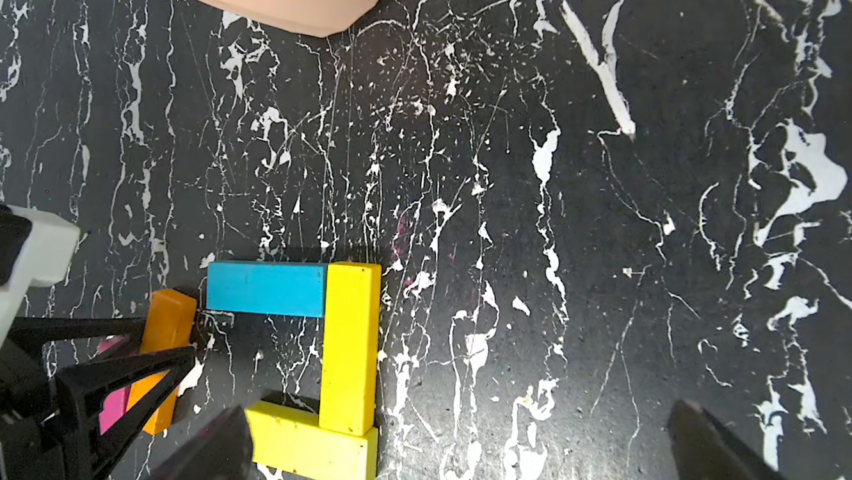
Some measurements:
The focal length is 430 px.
in gripper frame, up/down to the yellow block at (297,447)?
=> down: 0.162 m
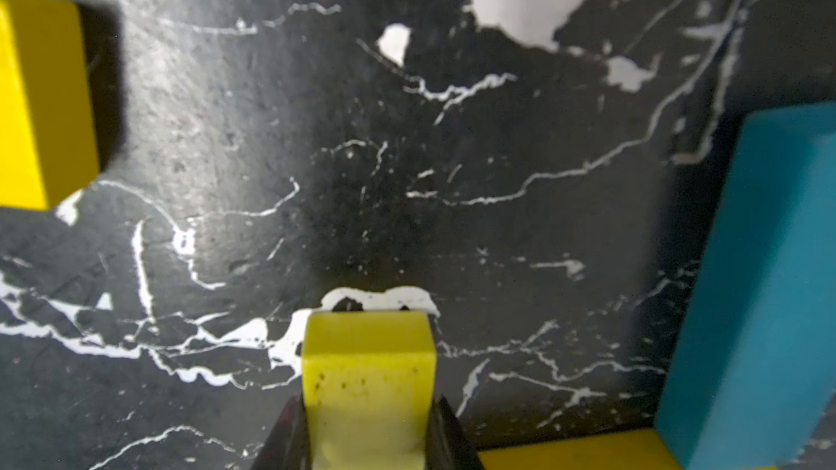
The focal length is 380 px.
in gripper frame, up/down to the teal-blue wooden block?
=> up: 0.066 m
